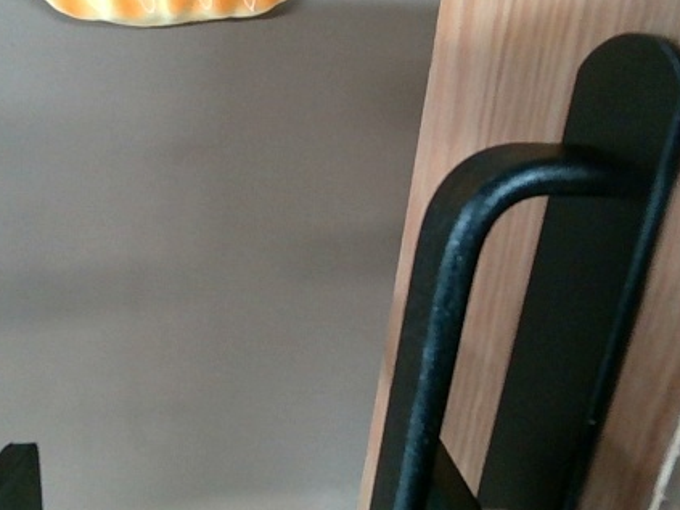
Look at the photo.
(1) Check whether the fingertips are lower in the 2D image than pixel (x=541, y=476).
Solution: No.
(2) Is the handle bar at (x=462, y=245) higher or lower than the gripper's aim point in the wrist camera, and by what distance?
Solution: Go 0.056 m up.
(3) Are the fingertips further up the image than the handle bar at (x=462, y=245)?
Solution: No.
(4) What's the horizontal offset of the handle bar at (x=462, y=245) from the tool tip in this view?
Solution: Close to 0.047 m to the right.
